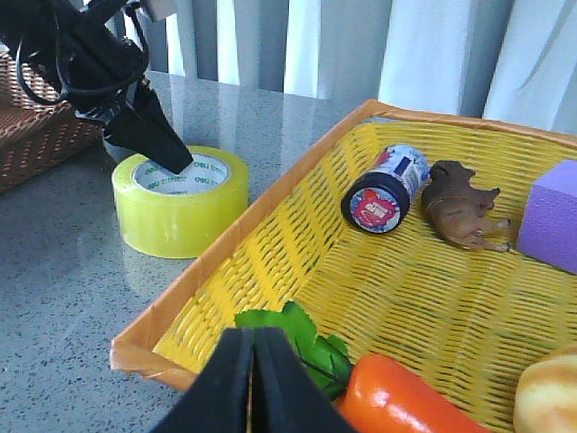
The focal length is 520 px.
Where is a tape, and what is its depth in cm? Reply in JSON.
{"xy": [172, 214], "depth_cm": 39.9}
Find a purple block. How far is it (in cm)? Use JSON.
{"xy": [557, 229], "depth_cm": 37.3}
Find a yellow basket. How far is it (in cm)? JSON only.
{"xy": [465, 317], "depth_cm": 34.5}
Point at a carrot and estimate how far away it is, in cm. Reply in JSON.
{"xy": [388, 403], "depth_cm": 23.2}
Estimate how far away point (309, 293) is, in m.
0.361
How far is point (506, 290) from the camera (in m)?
0.367
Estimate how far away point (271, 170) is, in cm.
53.9
